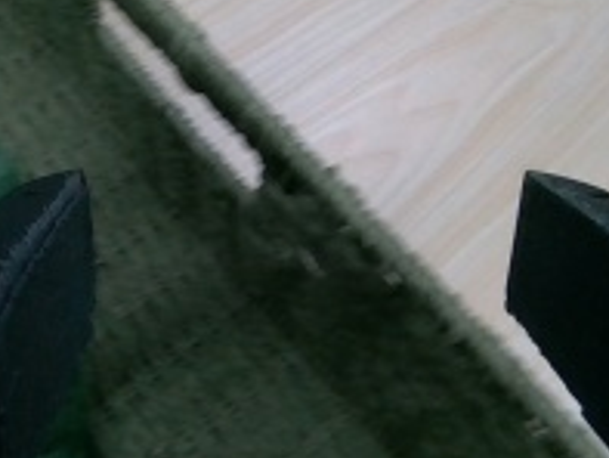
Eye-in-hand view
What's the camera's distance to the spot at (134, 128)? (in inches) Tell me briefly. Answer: It's roughly 10 in from the lens.
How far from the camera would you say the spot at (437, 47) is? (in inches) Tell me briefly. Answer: That's 13 in.
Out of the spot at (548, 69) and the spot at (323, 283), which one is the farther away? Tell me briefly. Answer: The more distant is the spot at (548, 69).
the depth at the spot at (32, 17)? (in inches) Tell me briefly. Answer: Roughly 11 in.
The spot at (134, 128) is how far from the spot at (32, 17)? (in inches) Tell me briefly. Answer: About 3 in, straight-line.
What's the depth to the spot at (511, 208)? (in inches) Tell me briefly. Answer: The camera is 12 in from the spot at (511, 208).
